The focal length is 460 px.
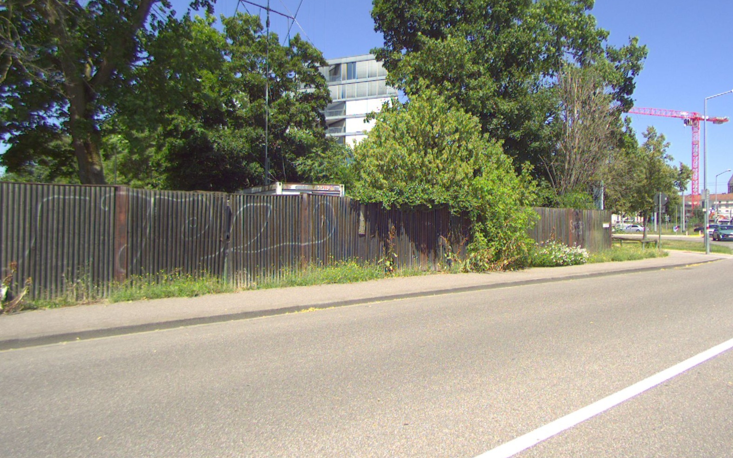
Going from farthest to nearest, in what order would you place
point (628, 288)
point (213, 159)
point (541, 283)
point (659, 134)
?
point (659, 134) → point (213, 159) → point (541, 283) → point (628, 288)

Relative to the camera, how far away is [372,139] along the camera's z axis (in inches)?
693

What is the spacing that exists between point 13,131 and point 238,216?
500 inches

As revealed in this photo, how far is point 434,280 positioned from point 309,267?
3.01 metres

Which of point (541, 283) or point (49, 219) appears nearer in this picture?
point (49, 219)

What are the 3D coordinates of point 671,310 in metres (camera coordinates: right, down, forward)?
(5.15, 1.32, 7.88)

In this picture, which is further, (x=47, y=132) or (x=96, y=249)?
(x=47, y=132)

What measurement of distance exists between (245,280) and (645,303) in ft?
26.0

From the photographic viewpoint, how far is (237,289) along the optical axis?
30.1 ft

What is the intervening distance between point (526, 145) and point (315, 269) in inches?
647

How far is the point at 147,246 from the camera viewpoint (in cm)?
890

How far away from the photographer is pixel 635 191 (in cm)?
3615

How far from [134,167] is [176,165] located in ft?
52.8

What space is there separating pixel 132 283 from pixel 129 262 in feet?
1.39

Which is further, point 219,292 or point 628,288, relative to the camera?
point 628,288

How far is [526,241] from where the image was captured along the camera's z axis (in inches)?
586

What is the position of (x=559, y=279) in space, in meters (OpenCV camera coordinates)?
(5.13, 1.29, 12.32)

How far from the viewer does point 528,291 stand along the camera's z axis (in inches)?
392

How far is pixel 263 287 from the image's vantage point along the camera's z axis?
9.57 metres

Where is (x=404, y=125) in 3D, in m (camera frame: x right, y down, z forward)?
(1.55, -4.09, 18.83)

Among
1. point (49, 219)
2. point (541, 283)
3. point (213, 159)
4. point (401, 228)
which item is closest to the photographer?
point (49, 219)

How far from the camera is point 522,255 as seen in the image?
1536 centimetres

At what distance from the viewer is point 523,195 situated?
17.4 meters
